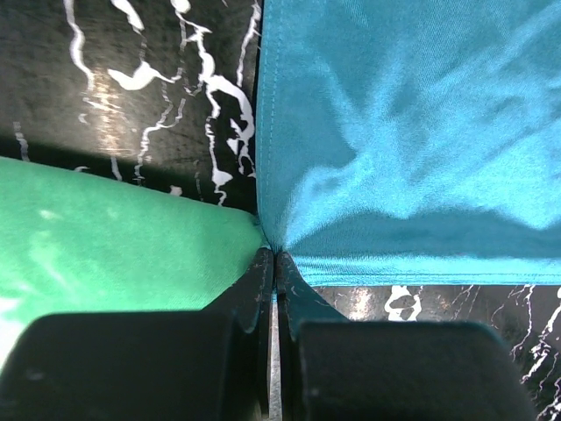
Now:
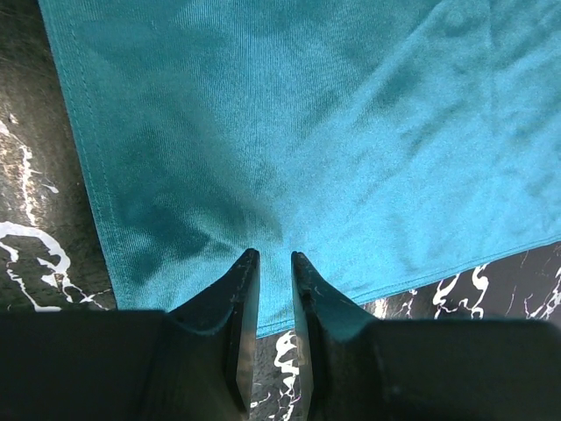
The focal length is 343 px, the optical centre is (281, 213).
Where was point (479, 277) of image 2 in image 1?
out of view
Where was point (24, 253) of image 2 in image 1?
[223, 111]
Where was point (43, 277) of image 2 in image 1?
[228, 140]
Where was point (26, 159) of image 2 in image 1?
[254, 18]
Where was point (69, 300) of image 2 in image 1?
[241, 171]
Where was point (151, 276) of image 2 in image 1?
[312, 167]
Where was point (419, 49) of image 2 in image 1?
out of view
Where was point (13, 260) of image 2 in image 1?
[213, 115]
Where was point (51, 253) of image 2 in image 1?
[242, 117]
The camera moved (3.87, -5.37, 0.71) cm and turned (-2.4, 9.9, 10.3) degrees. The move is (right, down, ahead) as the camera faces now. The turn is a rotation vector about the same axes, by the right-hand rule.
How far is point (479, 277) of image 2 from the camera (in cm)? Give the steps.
Match in image 1: out of view, so can't triangulate
Depth ≈ 27.3 cm
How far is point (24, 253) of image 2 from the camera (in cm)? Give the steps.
Match in image 1: (223, 111)
Lens distortion: small
With the camera's turn undone = (223, 111) rotated by (2.4, -9.9, -10.3) degrees = (138, 108)
Disparity in y = 108 - 253 = -145 px
Pixels from centre = 108 - 213 = -105 px
Depth = (focal length * move down - pixels from centre * move ahead) / disparity = (343 * (-5.37) - (-105) * 0.71) / (-145) = (-1841.91 - (-74.55)) / (-145) = -1767.36 / (-145) = 12.2 cm
